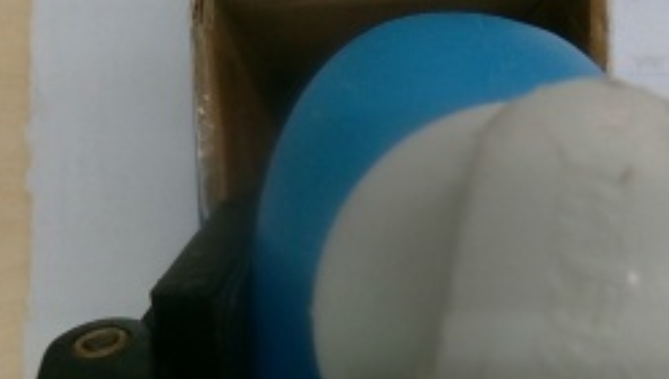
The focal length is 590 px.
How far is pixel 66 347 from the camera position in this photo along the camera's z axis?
0.231 feet

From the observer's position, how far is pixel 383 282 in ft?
0.203

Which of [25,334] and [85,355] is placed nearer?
[85,355]

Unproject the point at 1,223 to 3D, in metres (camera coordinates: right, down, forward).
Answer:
(-0.179, 0.018, 0.331)

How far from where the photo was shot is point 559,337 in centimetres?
5.4

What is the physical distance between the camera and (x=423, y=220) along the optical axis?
0.199ft

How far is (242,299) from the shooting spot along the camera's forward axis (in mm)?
77

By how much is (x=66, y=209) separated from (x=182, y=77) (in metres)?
0.092

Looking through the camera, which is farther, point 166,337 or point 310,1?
point 310,1

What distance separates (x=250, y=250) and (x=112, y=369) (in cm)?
2.4

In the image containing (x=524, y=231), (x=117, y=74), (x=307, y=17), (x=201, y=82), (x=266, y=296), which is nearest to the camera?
(x=524, y=231)

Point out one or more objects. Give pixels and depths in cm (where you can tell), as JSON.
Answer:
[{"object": "white cap", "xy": [526, 299], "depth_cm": 5.5}, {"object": "bottle", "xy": [350, 136]}]

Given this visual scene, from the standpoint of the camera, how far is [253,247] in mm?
83

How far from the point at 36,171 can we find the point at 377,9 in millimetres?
229

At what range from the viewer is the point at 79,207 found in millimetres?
317

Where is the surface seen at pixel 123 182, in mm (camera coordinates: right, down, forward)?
(-110, -4, 317)

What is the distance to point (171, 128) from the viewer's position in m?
0.316

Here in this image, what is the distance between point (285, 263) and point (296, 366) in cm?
1.3
